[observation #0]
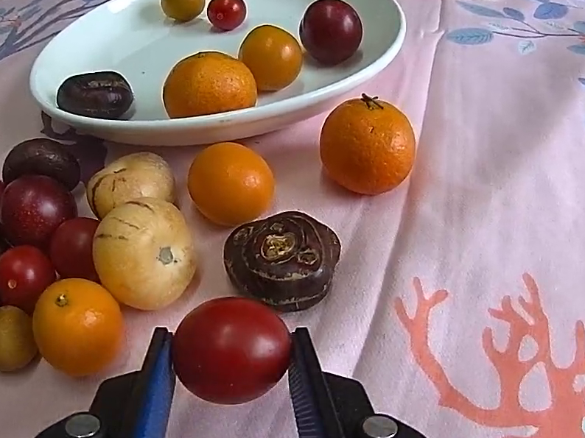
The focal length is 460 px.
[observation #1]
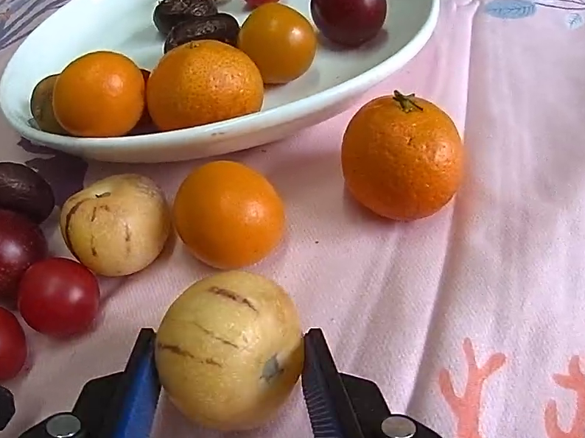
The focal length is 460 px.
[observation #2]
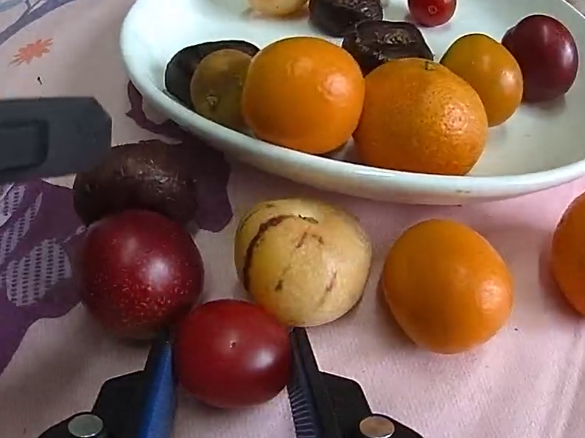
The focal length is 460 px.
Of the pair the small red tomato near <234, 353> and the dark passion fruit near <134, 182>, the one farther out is the dark passion fruit.
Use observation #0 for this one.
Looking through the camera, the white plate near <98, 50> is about 0.333 m away.
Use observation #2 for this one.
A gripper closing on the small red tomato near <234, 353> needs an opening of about 0.030 m.
